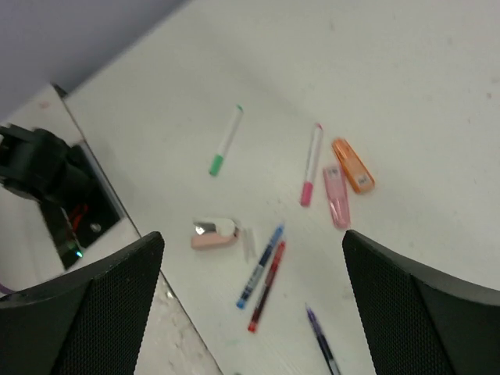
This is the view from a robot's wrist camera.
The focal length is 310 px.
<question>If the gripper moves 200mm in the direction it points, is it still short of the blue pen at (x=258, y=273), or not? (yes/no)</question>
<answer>no</answer>
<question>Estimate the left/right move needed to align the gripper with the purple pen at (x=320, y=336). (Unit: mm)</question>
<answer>73 to the right</answer>
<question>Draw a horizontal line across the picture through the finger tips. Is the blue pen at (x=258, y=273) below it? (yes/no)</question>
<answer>yes</answer>
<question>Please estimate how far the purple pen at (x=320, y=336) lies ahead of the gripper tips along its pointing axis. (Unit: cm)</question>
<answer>1.3</answer>
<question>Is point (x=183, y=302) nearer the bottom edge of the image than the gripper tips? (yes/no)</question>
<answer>yes</answer>
